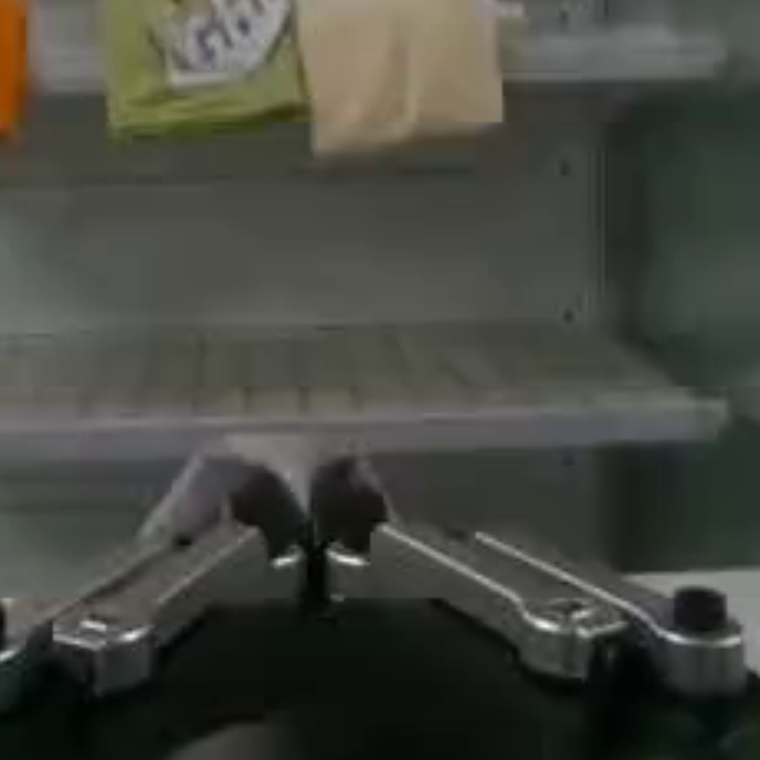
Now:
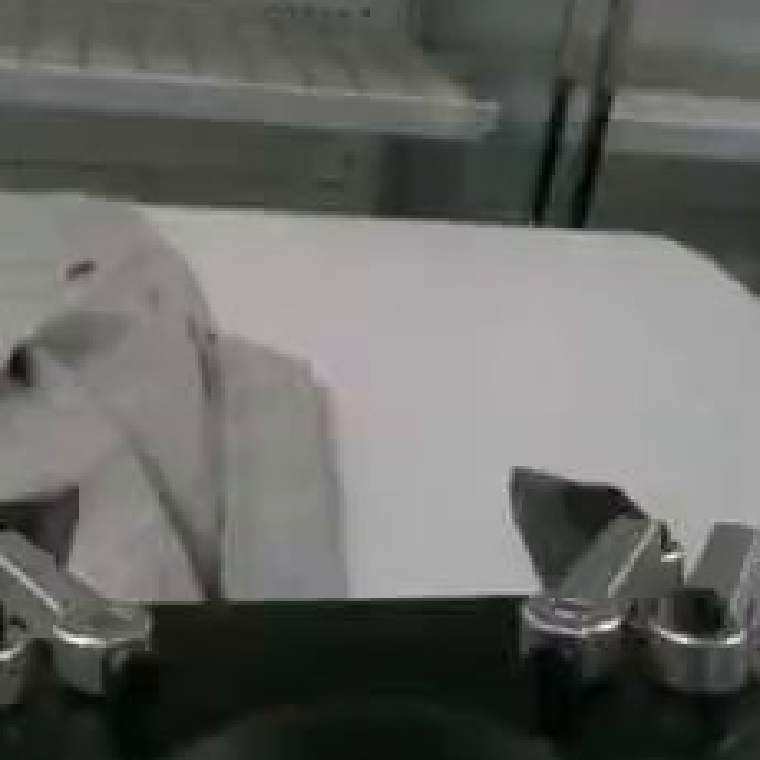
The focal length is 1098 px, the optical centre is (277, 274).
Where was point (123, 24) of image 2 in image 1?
[338, 363]
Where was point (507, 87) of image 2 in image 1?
[734, 380]
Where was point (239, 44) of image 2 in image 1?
[453, 369]
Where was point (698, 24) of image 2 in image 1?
out of view
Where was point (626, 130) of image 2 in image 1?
out of view
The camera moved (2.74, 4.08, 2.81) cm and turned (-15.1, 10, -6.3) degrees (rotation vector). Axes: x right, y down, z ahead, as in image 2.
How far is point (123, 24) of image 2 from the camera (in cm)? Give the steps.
In image 1: (338, 363)
Lens distortion: small
Corrected for the turn = (338, 363) rotated by (15.1, -10, 6.3) degrees = (150, 66)
Parallax in y = 66 - 24 = 42 px
Pixels from centre = 66 - 274 = -208 px
Depth = (focal length * move down - pixels from centre * move ahead) / parallax = (1098 * 4.08 - (-208) * 2.81) / 42 = (4479.84 - (-584.48)) / 42 = 5064.32 / 42 = 120.6 cm
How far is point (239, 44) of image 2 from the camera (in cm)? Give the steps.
In image 1: (453, 369)
Lens distortion: small
Corrected for the turn = (453, 369) rotated by (15.1, -10, 6.3) degrees = (265, 86)
Parallax in y = 86 - 44 = 42 px
Pixels from centre = 86 - 274 = -188 px
Depth = (focal length * move down - pixels from centre * move ahead) / parallax = (1098 * 4.08 - (-188) * 2.81) / 42 = (4479.84 - (-528.28)) / 42 = 5008.12 / 42 = 119.2 cm
